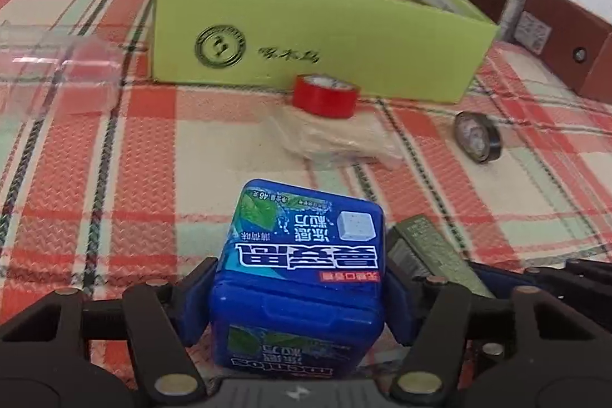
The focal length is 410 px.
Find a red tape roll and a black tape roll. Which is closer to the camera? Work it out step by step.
Red tape roll: pixel (326, 96), depth ≈ 27.3 cm
Black tape roll: pixel (477, 134), depth ≈ 30.1 cm
Compare the depths: 27.3 < 30.1
Closer to the camera: red tape roll
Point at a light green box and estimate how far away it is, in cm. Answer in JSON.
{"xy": [227, 29], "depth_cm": 26.1}
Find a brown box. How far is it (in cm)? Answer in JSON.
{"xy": [591, 56], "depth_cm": 45.8}
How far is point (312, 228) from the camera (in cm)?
13.5
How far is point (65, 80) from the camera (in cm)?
22.3
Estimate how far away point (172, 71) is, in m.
0.274
